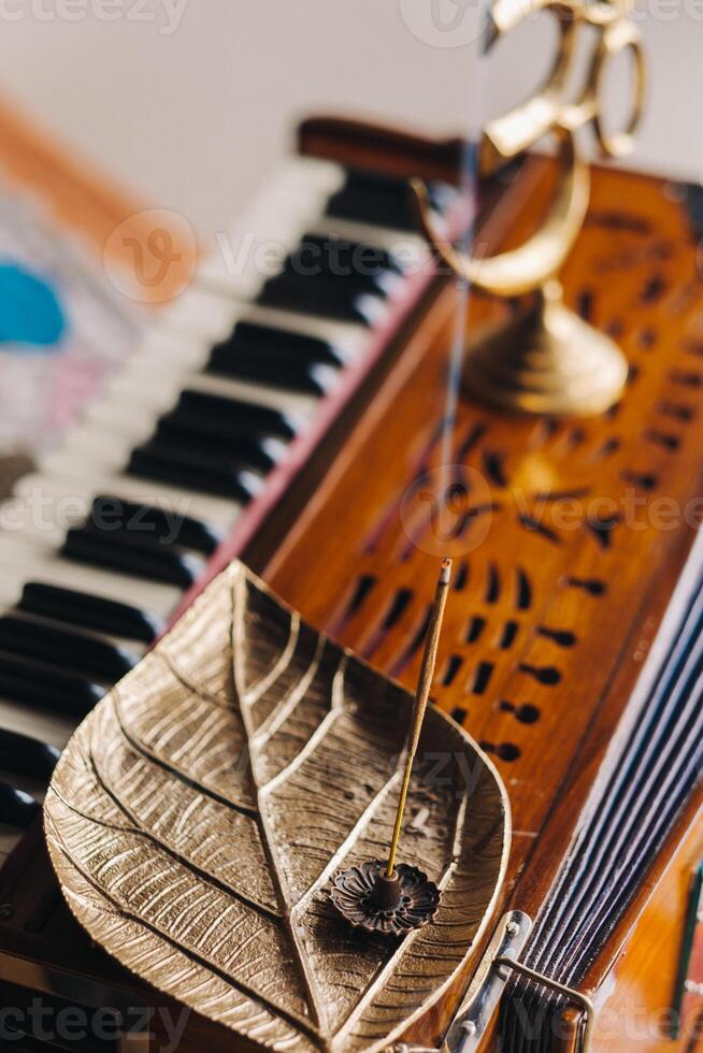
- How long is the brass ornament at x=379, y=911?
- 30mm
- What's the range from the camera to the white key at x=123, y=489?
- 756mm
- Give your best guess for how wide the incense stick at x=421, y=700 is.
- 3mm
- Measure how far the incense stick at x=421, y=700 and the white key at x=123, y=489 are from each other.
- 227mm
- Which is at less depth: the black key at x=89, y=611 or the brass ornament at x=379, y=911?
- the brass ornament
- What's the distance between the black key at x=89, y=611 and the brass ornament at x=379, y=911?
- 176mm
